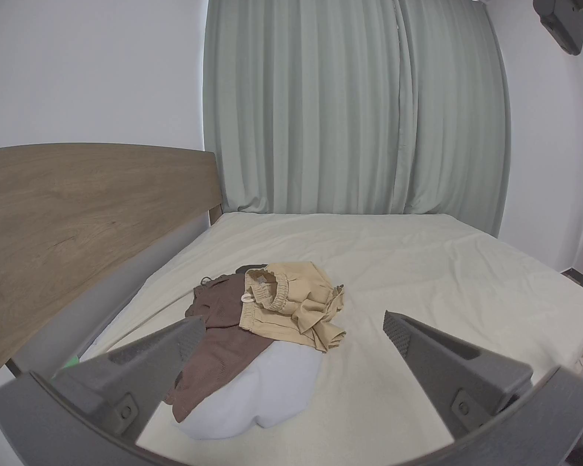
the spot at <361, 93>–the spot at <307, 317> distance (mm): 1489
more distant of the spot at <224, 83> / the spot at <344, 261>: spot at <224, 83>
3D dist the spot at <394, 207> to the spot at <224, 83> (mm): 1630
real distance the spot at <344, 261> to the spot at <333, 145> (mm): 936
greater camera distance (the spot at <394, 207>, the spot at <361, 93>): spot at <394, 207>
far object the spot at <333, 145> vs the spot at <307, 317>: spot at <333, 145>
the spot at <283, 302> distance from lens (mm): 416
